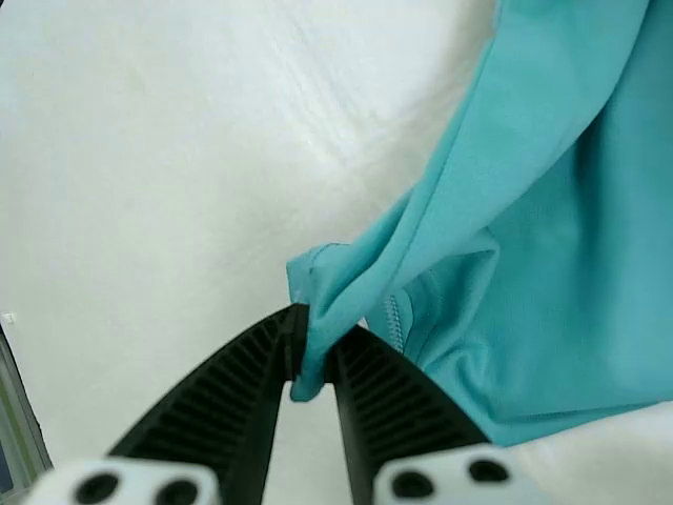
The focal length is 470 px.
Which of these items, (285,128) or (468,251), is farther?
(285,128)

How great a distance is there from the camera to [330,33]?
0.813 feet

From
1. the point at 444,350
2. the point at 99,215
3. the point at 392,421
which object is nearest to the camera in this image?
the point at 392,421

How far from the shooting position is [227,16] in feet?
0.923

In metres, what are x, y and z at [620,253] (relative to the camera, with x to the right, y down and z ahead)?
(0.104, 0.000, 0.174)

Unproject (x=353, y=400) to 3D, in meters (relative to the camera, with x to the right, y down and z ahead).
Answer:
(0.004, 0.030, 0.098)

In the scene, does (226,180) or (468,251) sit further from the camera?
(226,180)

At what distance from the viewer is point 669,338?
0.170 metres

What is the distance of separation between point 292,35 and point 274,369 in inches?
8.23

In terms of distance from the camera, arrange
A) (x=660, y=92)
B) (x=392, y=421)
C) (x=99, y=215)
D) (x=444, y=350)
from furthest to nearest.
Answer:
(x=99, y=215) > (x=444, y=350) > (x=660, y=92) > (x=392, y=421)

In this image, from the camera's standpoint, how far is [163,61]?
0.312 meters

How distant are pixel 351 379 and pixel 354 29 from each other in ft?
0.642

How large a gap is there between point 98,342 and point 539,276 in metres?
0.336

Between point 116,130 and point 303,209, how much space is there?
171 millimetres

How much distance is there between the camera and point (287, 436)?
290mm

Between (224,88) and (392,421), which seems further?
(224,88)

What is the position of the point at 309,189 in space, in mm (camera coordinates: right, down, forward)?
(-15, -35, 264)

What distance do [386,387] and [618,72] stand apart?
0.467 ft

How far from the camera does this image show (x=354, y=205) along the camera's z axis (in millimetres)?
251

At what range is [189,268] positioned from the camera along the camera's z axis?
319 mm

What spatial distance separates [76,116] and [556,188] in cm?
34.7

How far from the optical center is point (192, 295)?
320 mm

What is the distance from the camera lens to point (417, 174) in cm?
23.1
